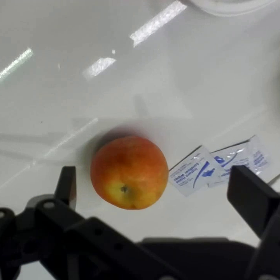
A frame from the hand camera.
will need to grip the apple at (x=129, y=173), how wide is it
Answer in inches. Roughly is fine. Measured across, the apple at (x=129, y=173) comes to 3 in.
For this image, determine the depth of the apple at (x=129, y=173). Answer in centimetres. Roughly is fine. The apple at (x=129, y=173) lies at roughly 26 cm from the camera.
